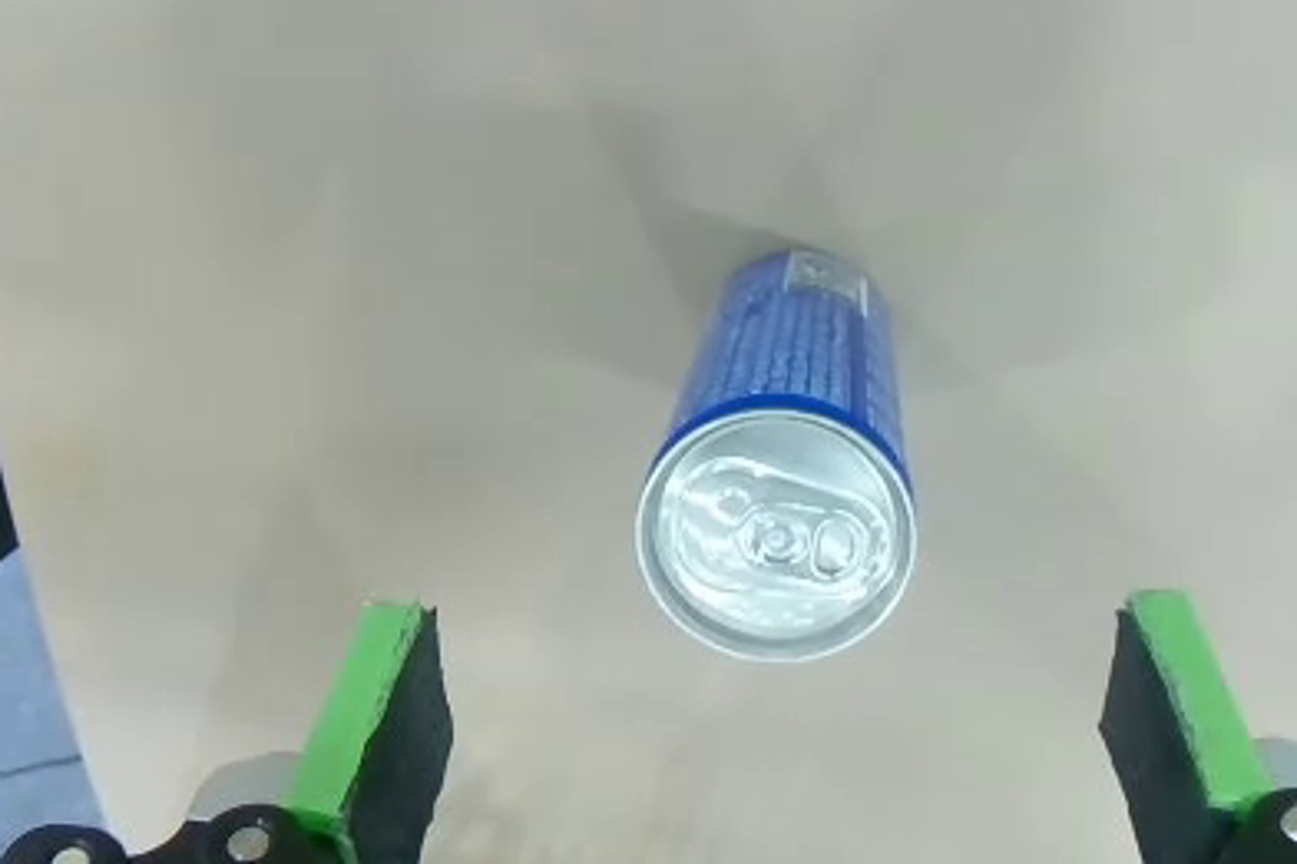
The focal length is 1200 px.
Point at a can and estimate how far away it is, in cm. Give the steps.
Location: (775, 541)
Opposite edges: (660, 455), (904, 455)
Size in pixels = 904 - 660 = 244 px
True size ~ 4.4 cm
Distance = focal length * true size / size in pixels = 1200 * 4.4 / 244 = 21.6 cm
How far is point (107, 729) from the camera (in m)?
0.414
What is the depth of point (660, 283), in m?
0.342
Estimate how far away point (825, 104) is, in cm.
32.4
